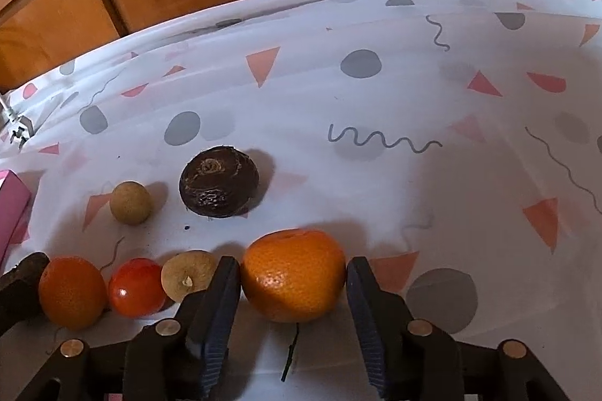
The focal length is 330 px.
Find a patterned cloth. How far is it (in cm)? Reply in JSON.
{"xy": [487, 104], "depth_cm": 18.5}
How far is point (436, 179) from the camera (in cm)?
15.8
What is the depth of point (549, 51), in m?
0.199
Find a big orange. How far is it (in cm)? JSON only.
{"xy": [294, 275], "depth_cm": 11.0}
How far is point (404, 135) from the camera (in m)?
0.184
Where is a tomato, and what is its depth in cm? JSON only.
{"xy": [138, 287], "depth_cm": 12.9}
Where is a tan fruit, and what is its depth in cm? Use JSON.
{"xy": [188, 275], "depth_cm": 12.7}
